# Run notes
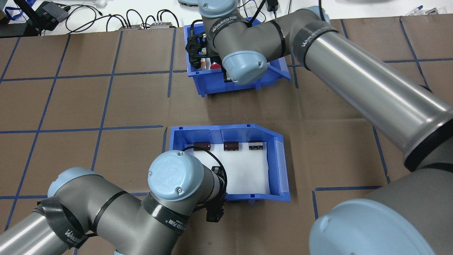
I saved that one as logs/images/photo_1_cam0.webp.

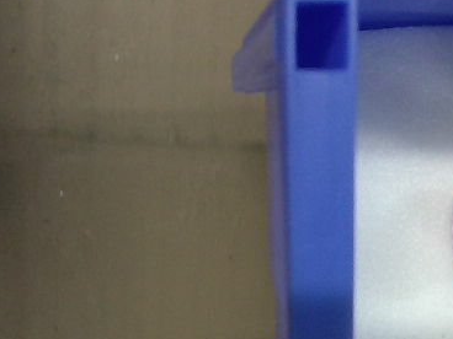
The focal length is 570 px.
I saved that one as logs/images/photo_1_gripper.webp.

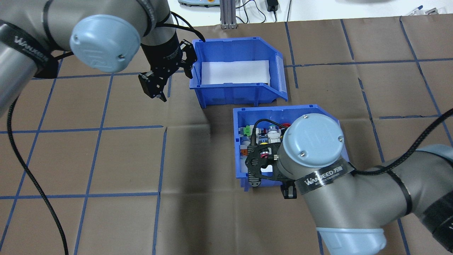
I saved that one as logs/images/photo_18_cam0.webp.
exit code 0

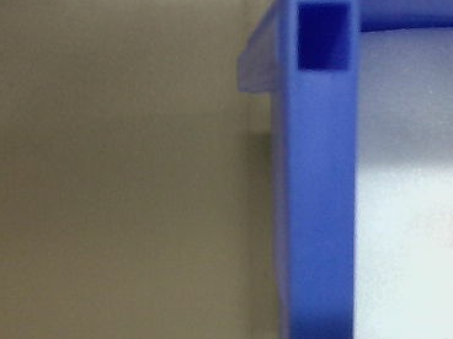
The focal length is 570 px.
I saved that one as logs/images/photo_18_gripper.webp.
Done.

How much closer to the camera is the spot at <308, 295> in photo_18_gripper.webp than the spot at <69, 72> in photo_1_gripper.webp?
196 mm
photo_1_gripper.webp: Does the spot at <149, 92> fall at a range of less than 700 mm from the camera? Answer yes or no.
yes
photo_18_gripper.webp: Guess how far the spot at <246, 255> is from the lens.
around 297 mm
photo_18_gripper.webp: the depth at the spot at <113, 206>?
around 294 mm
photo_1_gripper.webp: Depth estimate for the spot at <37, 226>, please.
around 295 mm
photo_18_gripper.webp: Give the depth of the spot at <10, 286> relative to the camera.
around 300 mm
